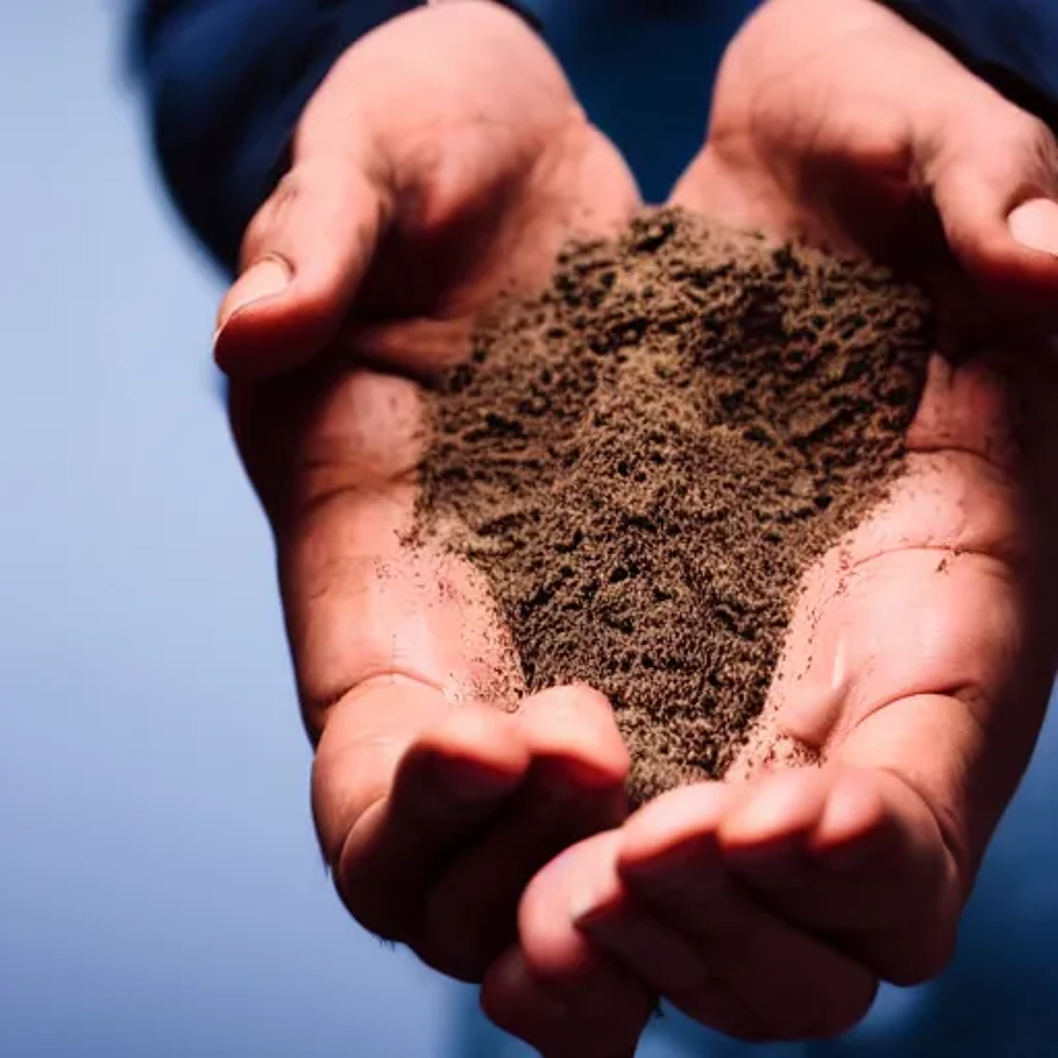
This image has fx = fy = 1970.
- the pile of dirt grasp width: 9.5 centimeters.
